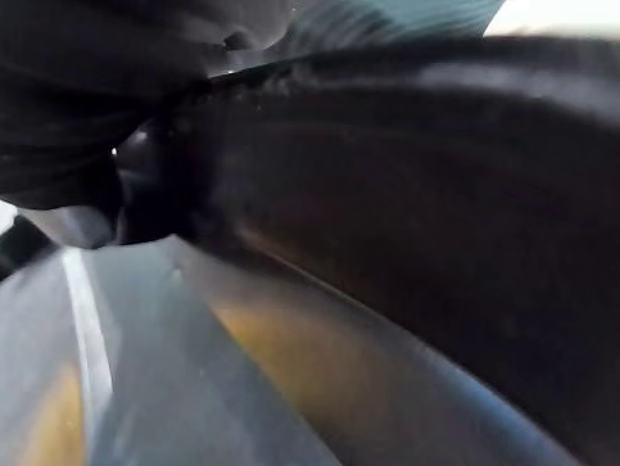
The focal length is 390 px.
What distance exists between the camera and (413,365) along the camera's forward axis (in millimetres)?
82

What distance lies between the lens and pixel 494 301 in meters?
0.074

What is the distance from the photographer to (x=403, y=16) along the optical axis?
73 mm

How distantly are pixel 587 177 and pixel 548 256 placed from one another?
14 millimetres

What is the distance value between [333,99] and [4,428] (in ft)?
0.451

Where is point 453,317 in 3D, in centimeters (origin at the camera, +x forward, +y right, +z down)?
(7.8, 2.7, 1.6)

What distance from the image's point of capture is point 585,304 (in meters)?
0.068

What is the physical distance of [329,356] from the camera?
0.084m

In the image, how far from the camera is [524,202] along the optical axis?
69 millimetres

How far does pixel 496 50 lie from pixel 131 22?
0.059 meters

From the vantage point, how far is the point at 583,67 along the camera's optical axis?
6.4 centimetres

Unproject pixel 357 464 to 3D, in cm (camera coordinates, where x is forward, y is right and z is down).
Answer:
(7.2, 0.8, 4.2)

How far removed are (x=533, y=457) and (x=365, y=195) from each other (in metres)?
0.055

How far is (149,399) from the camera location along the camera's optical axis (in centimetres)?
8.4

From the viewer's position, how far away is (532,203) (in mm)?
68

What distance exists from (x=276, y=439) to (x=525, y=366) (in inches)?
1.88

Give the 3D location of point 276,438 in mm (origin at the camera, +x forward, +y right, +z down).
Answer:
(76, -7, 40)
